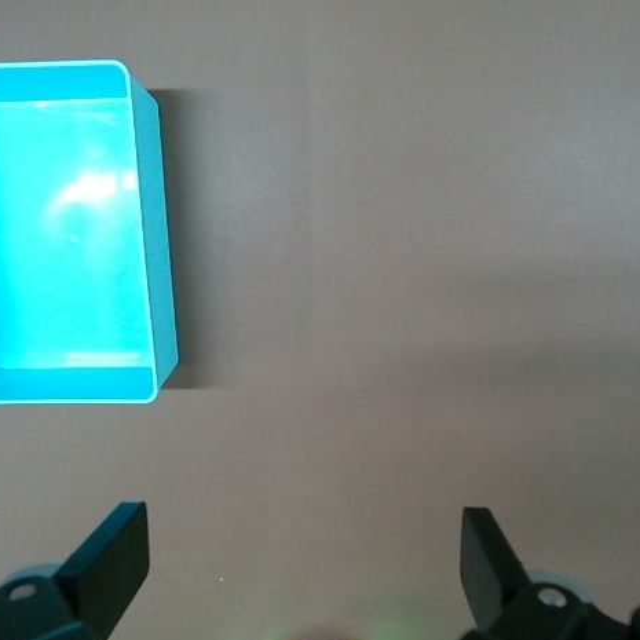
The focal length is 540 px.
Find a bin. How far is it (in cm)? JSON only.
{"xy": [161, 277], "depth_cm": 57.7}
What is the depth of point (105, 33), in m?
0.557
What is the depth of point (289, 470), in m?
0.661
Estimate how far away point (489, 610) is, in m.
0.123
